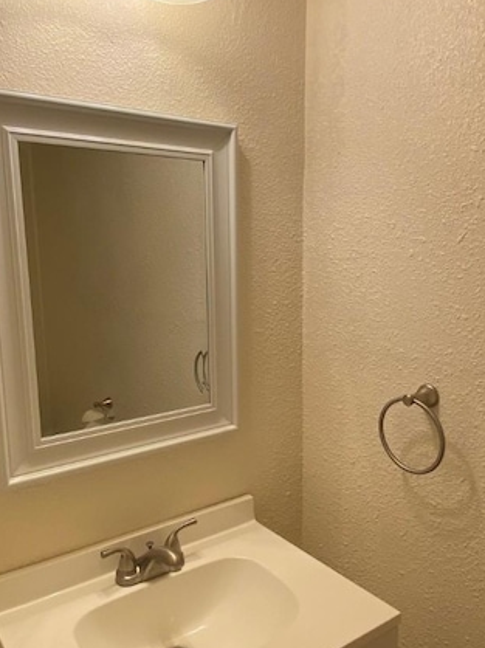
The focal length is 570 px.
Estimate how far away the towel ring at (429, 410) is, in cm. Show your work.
Opposite edges: (423, 383), (423, 477)
Physical size ≈ 19.0 cm
Size in pixels = 477 − 383 = 94 px
Depth = focal length × physical size / size in pixels = 570 × 19.0 / 94 = 115.2 cm
